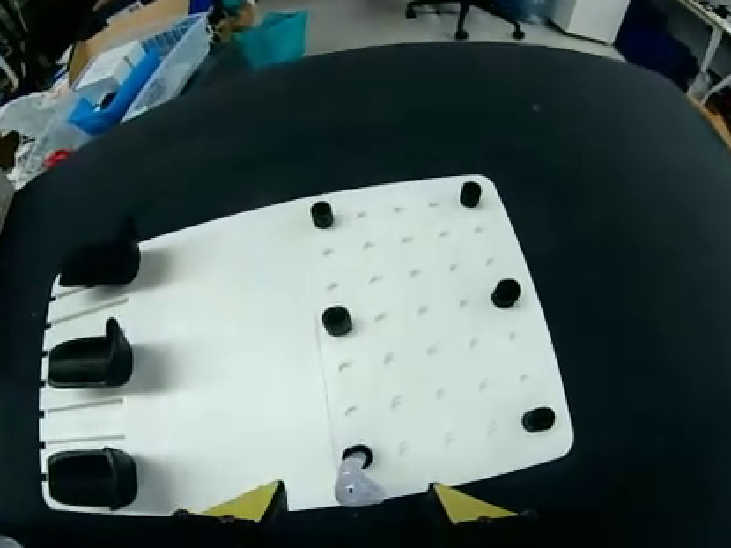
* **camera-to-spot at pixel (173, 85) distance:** 0.488 m
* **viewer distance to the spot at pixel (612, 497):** 0.129 m
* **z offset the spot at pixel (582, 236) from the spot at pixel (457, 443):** 0.054 m
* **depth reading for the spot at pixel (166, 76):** 0.460 m
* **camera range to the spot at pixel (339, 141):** 0.240 m
